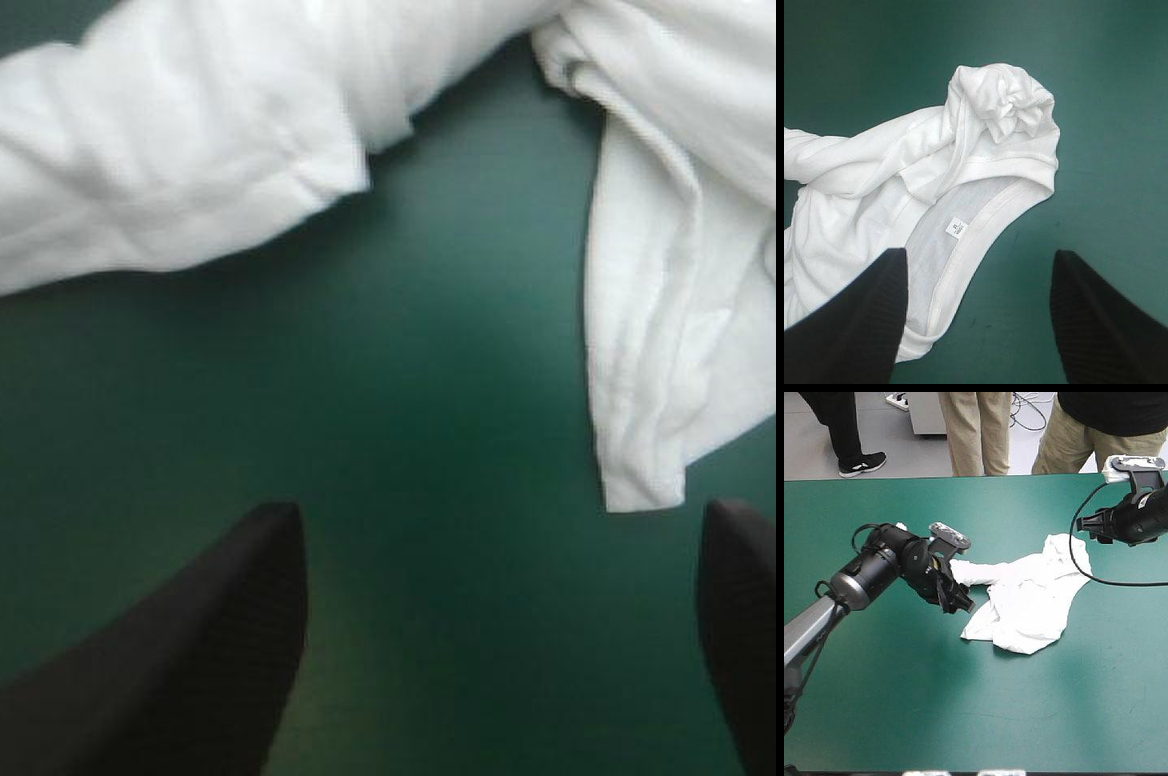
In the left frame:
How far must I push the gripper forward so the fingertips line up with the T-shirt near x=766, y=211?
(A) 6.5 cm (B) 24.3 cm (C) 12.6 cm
C
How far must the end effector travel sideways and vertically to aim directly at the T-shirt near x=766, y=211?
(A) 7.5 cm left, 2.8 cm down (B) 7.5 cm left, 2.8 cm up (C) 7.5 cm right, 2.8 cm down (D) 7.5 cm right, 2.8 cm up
D
